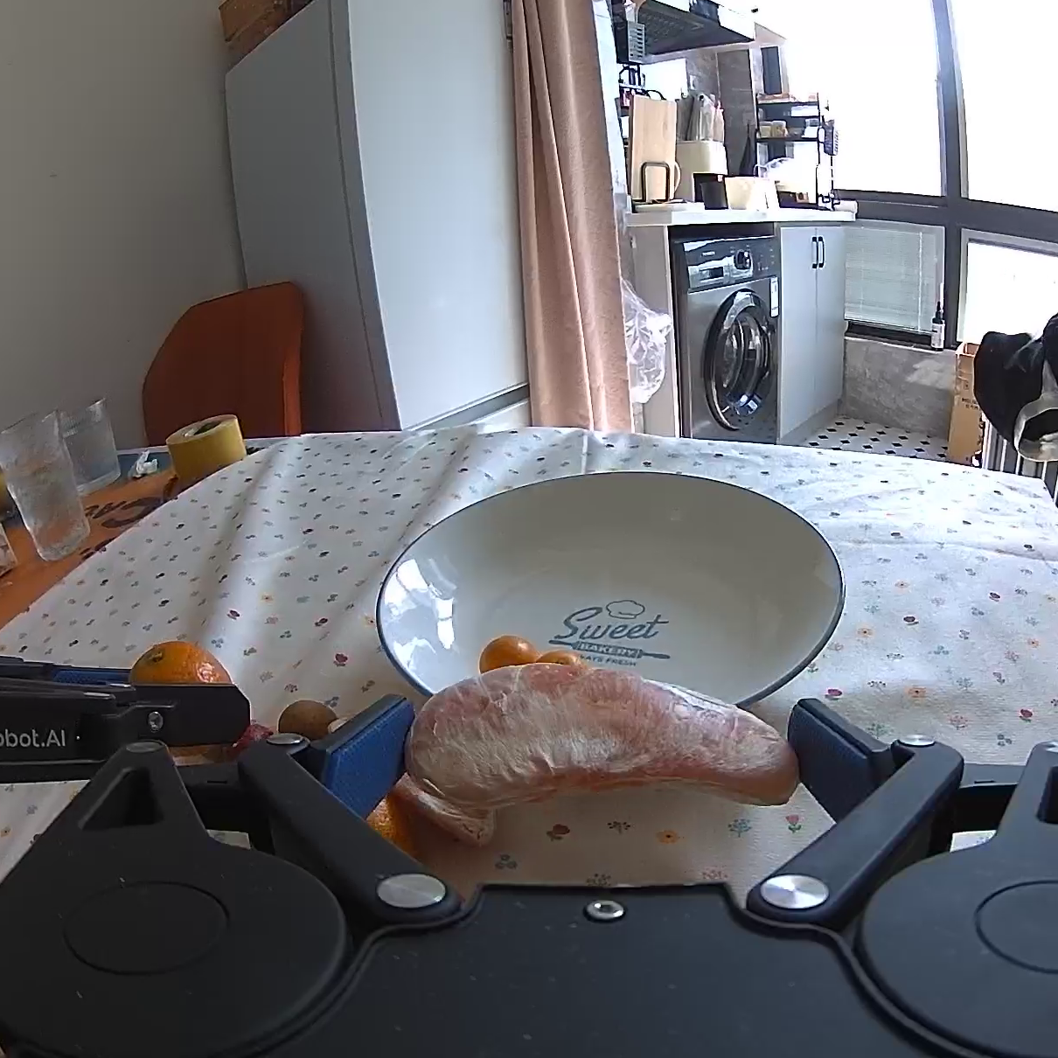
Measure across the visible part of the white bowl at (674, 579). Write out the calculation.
Real size ≈ 20.7 cm
Edges: (386, 577), (842, 592)
Apparent size = √((842 - 386)² + (592 - 577)²) = 456 px
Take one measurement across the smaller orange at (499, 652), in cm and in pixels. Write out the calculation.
Real size ≈ 2.3 cm
Edges: (480, 656), (533, 646)
Apparent size = √((533 - 480)² + (656 - 646)²) = 54 px
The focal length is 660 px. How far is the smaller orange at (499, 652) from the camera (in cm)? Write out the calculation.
Distance from the camera = focal length · real size / apparent size = 660 · 2.3 / 54 = 28.1 cm
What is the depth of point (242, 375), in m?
1.082
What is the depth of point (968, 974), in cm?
4.0
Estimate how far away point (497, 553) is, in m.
0.350
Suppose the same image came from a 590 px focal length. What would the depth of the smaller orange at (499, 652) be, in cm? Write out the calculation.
Distance from the camera = focal length · real size / apparent size = 590 · 2.3 / 54 = 25.1 cm
